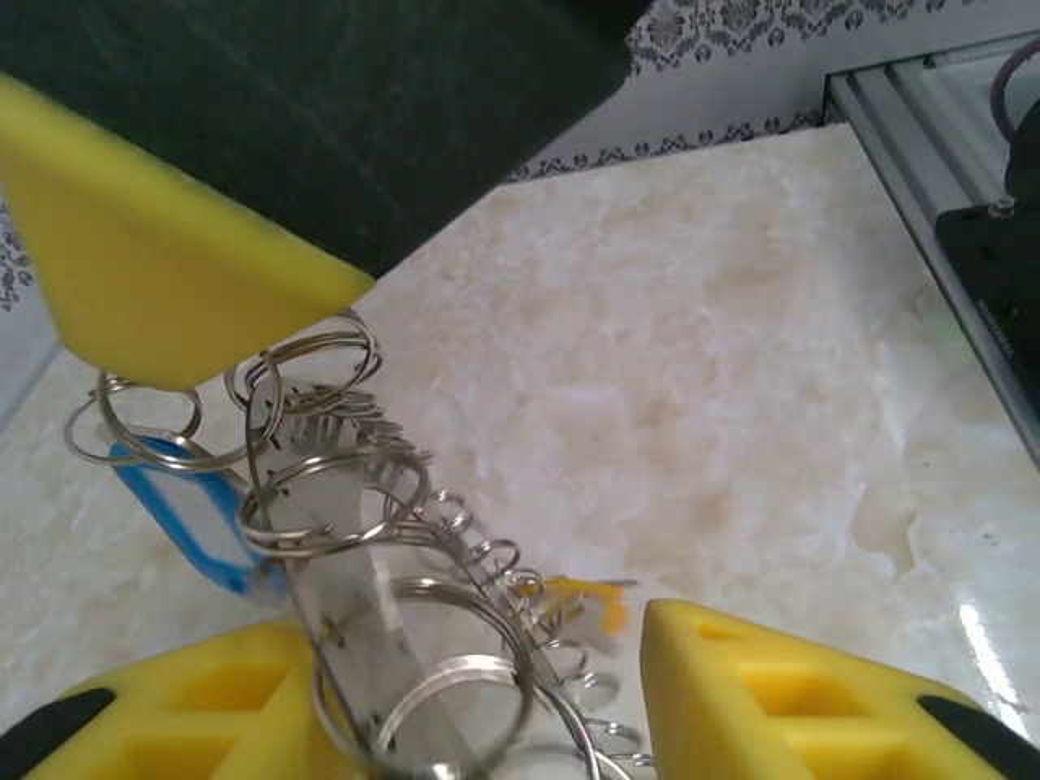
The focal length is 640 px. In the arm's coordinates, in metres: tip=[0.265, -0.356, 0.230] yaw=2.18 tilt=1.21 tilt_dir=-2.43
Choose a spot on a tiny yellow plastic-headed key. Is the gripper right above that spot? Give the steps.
Tiny yellow plastic-headed key: at (613, 611)
Where the gripper would land: below the image
Offset right in the image ~ -0.004 m
Offset up in the image ~ 0.092 m
Image right, in the arm's axes = (cos(yaw), sin(yaw)) = (cos(2.18), sin(2.18)) = (-0.572, 0.820)
Image up, in the arm's axes = (-sin(yaw), cos(yaw)) = (-0.820, -0.572)
Move = offset right * image right + offset up * image up = -0.004 * (-0.572, 0.820) + 0.092 * (-0.820, -0.572) = (-0.073, -0.056) m
Target = tip + move = (0.265, -0.356) + (-0.073, -0.056) = (0.192, -0.412) m
Length of the move = sqrt((-0.073)**2 + (-0.056)**2) = 0.092 m
Lined up (within 0.02 m)? 0.092 >= 0.02, so no
